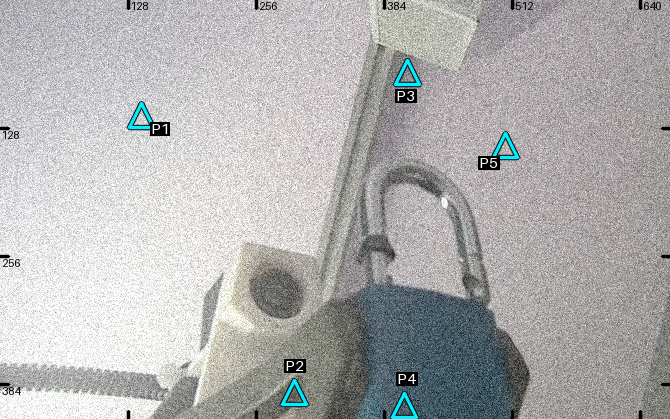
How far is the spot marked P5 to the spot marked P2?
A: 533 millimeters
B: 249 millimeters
A
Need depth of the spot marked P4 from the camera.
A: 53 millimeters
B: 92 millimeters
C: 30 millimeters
B
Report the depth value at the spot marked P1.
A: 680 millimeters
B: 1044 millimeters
A
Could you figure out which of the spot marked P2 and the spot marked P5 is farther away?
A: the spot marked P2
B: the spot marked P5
B
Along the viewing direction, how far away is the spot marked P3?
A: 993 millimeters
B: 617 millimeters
B
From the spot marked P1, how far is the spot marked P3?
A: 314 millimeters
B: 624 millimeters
A
